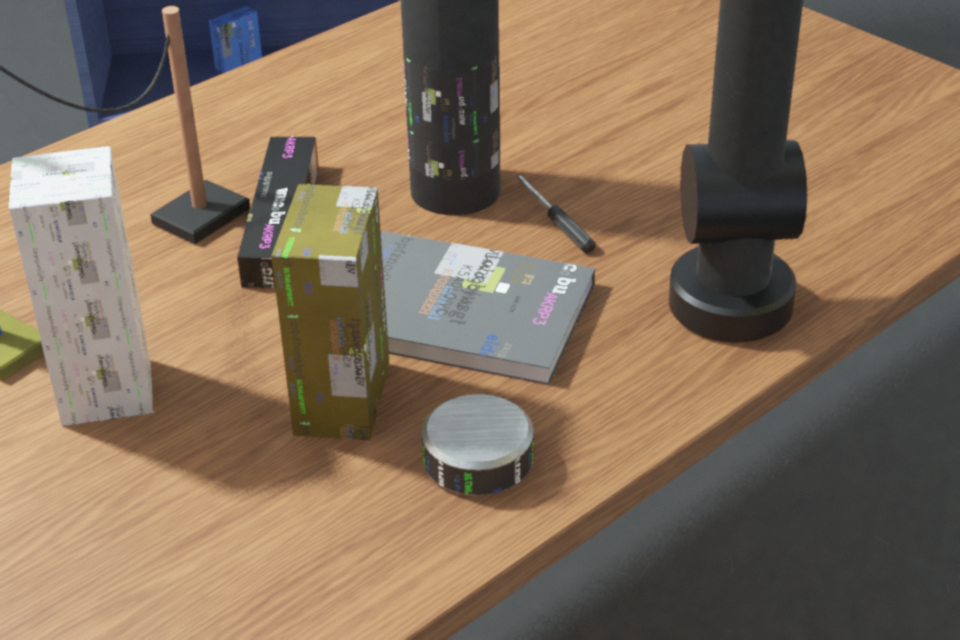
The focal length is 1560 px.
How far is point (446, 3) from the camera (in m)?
1.34
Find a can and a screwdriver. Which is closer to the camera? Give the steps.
Can: pixel (477, 445), depth: about 116.9 cm
Screwdriver: pixel (564, 222), depth: about 144.1 cm
Compare the depths: 116.9 < 144.1
Answer: can
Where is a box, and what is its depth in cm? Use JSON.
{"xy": [274, 204], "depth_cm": 143.6}
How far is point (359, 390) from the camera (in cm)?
119.6
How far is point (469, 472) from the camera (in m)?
1.16
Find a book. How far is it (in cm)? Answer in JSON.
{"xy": [480, 306], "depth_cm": 133.3}
